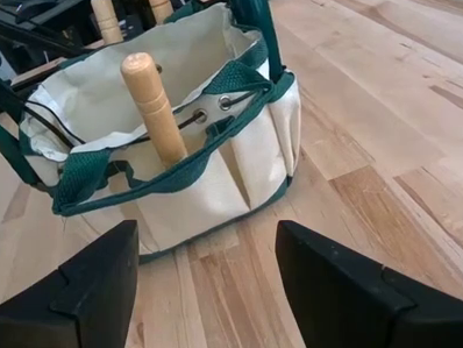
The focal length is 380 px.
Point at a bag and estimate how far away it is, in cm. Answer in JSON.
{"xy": [92, 161], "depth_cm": 23.1}
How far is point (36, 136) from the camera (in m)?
0.26
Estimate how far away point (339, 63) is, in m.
0.45
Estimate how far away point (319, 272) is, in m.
0.08
